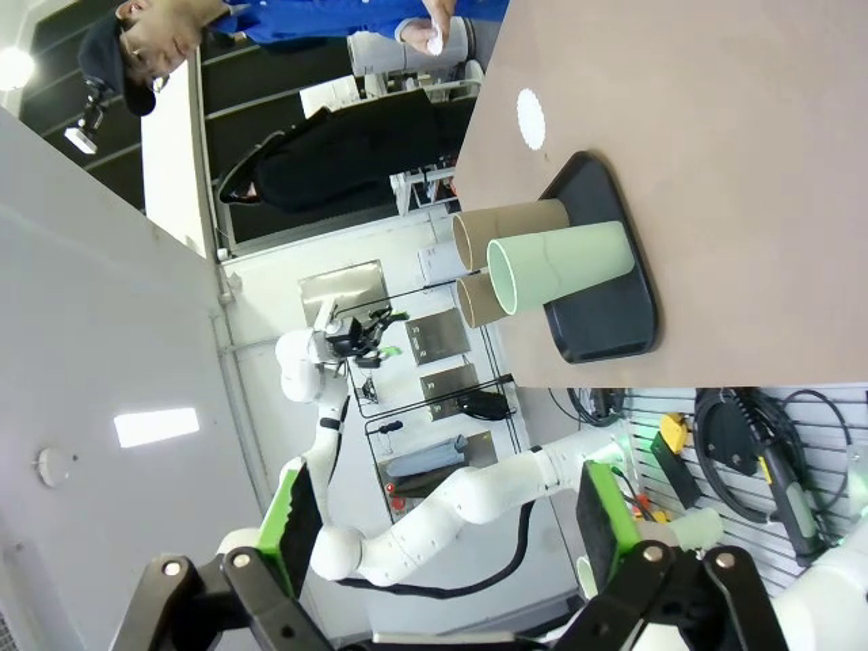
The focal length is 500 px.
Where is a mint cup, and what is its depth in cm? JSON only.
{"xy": [537, 267], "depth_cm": 50.9}
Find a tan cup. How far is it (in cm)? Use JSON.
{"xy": [475, 229], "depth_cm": 65.1}
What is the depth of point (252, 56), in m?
4.340
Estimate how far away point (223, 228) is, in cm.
432.7
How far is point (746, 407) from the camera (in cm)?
56.0
